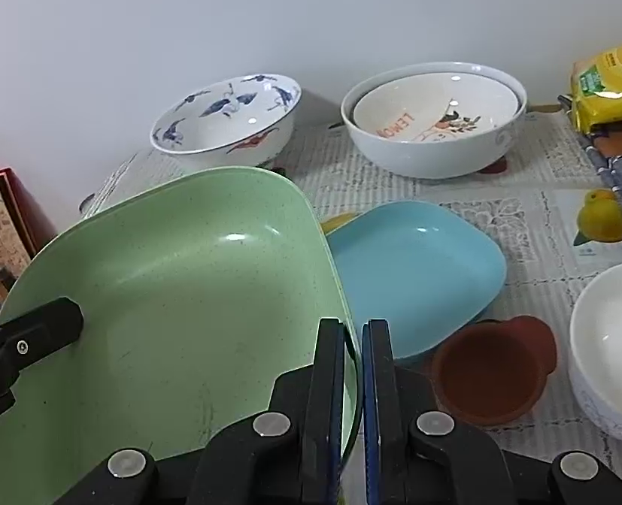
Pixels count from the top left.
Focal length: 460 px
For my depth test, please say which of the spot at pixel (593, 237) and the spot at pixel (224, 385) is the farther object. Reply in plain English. Of the spot at pixel (593, 237) and the spot at pixel (224, 385), the one with the larger depth is the spot at pixel (593, 237).
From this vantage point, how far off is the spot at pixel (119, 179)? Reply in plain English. The spot at pixel (119, 179) has a depth from the camera of 0.607 meters.
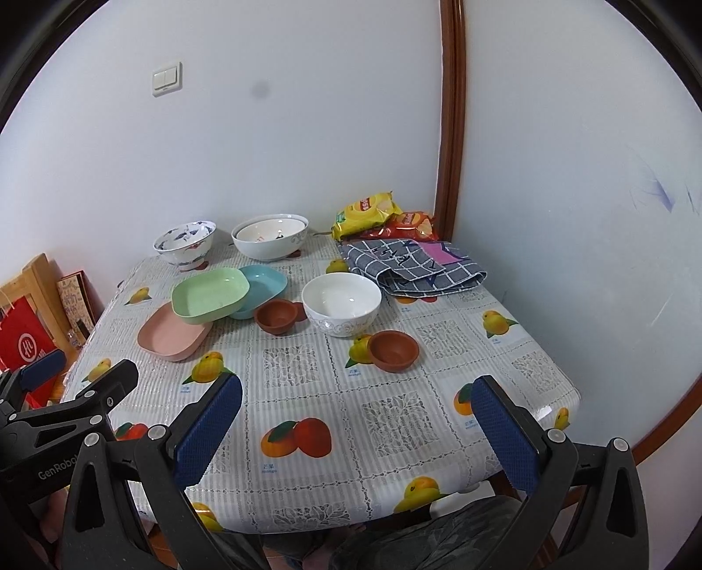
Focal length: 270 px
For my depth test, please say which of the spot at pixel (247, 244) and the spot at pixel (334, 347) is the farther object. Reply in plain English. Of the spot at pixel (247, 244) and the spot at pixel (334, 347), the one with the larger depth is the spot at pixel (247, 244).
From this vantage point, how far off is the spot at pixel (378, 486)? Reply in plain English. The spot at pixel (378, 486) has a depth from the camera of 0.234 meters.
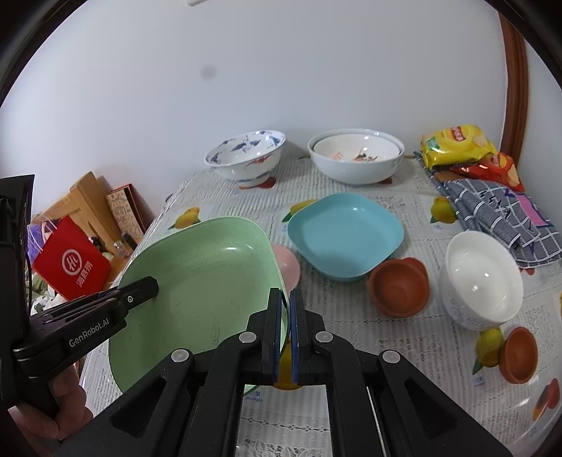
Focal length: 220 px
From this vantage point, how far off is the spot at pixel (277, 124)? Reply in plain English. The spot at pixel (277, 124) has a depth from the camera of 0.478 meters.
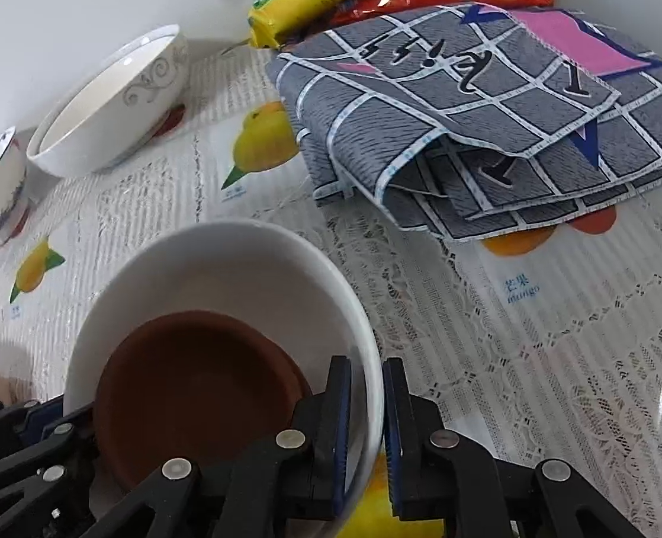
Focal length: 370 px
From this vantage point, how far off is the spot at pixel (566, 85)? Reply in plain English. The spot at pixel (566, 85) has a depth from the camera of 0.161 meters.
